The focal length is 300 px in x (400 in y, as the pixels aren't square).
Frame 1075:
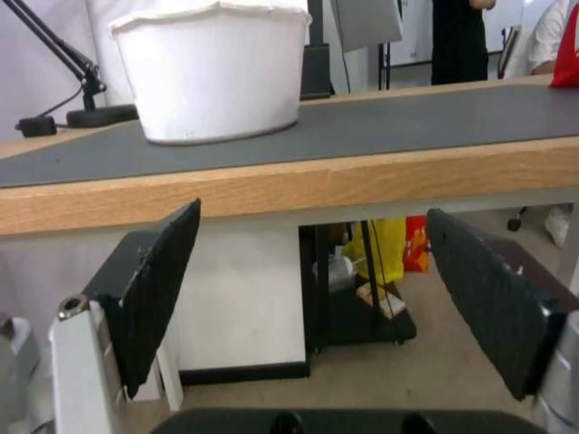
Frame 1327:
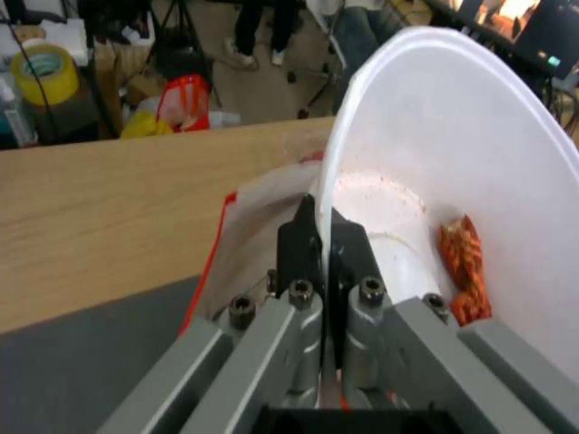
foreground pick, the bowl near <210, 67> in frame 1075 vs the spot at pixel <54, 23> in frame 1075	The bowl near <210, 67> in frame 1075.
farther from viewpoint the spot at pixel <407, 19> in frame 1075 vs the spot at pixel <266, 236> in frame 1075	The spot at pixel <407, 19> in frame 1075.
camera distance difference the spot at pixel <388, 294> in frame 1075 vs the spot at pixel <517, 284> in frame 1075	1217 mm.
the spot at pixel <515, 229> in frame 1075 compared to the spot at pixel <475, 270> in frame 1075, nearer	The spot at pixel <475, 270> in frame 1075.
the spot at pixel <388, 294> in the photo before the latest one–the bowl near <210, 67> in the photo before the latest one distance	1201 mm.
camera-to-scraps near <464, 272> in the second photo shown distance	219 mm.
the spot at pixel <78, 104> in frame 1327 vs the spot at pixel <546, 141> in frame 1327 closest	The spot at pixel <546, 141> in frame 1327.
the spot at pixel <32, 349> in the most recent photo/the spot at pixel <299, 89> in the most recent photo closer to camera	The spot at pixel <32, 349> in the most recent photo.
